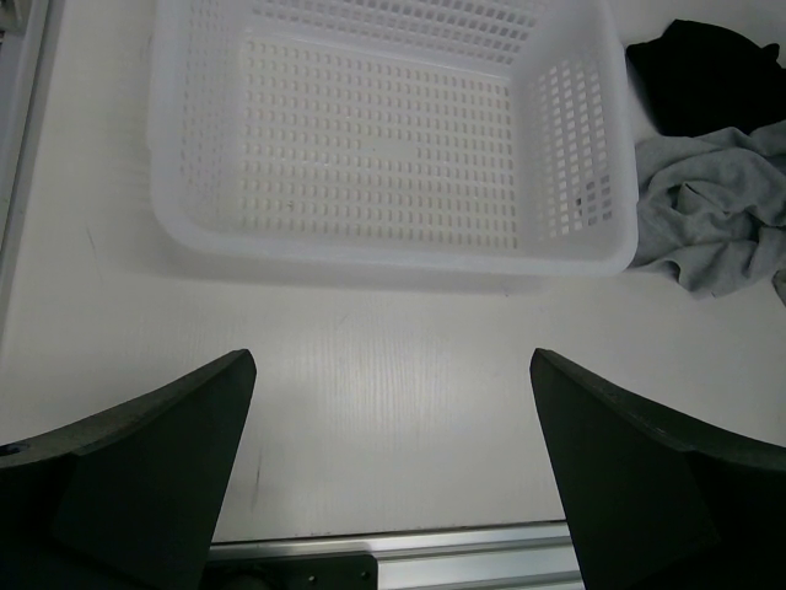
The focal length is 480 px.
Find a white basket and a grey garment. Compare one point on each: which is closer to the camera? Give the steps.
White basket: at (435, 134), depth ~ 45.1 cm
Grey garment: at (710, 189), depth ~ 51.6 cm
Compare the depths: 45.1 < 51.6
Answer: white basket
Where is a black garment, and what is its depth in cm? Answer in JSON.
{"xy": [710, 80], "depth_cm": 53.3}
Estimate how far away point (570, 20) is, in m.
0.422
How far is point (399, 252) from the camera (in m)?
0.318
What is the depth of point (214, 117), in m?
0.363
